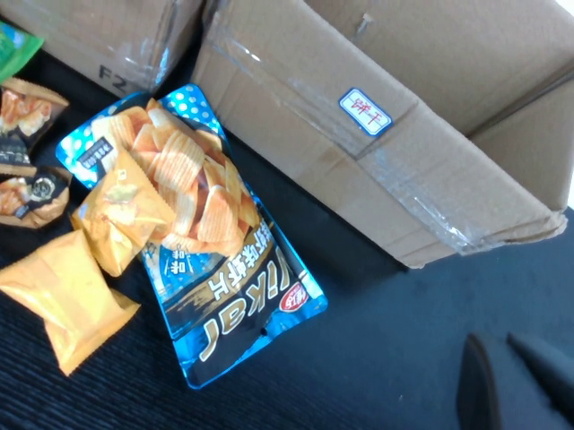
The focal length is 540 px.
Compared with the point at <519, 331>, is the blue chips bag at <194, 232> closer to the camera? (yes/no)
Yes
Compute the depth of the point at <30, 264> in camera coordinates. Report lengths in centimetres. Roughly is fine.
40
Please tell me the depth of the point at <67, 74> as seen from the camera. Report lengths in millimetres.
482
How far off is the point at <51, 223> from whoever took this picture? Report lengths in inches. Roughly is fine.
17
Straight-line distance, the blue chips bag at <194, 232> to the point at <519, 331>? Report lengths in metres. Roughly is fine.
0.37
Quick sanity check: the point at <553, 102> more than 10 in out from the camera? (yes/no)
Yes
